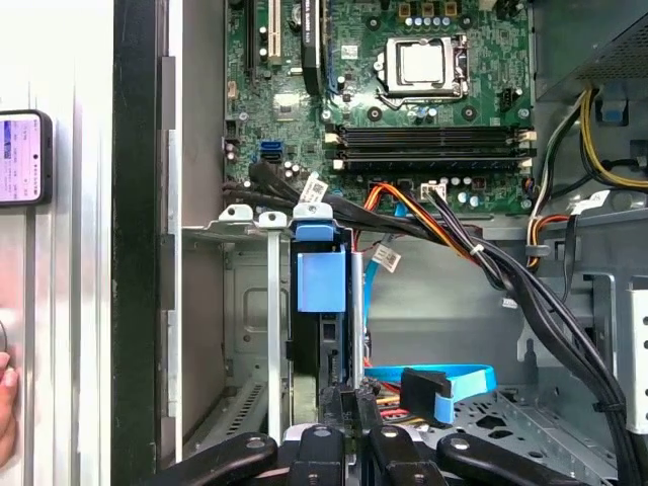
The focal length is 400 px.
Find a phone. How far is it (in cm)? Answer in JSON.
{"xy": [25, 129], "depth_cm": 32.8}
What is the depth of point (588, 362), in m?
0.203
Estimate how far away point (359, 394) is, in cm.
15.4
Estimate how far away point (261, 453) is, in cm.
10.2
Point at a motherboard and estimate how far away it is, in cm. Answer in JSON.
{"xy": [360, 93], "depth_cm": 31.9}
